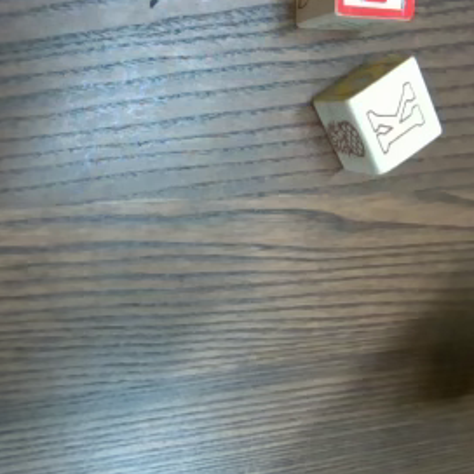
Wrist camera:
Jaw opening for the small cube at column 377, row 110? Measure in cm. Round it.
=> 4 centimeters.
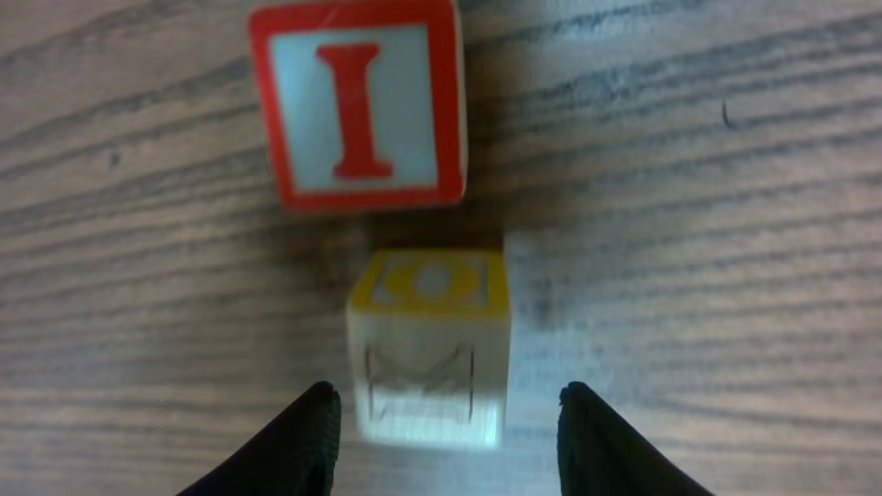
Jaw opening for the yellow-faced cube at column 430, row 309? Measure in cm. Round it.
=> 3 centimeters.
